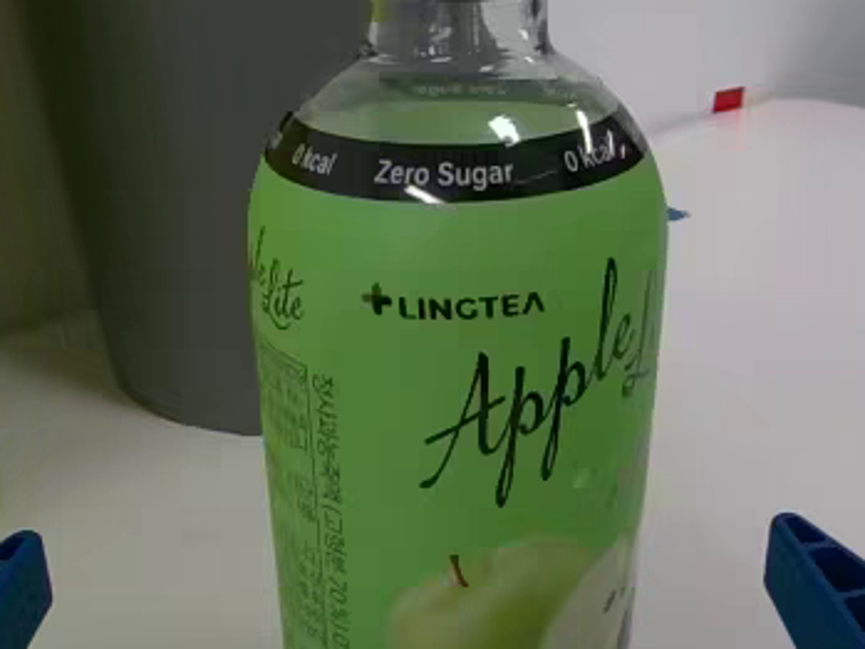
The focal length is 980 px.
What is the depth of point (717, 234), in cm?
56.2
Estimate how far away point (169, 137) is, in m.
0.319
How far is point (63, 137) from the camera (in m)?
0.352
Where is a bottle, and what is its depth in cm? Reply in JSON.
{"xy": [462, 471], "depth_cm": 13.1}
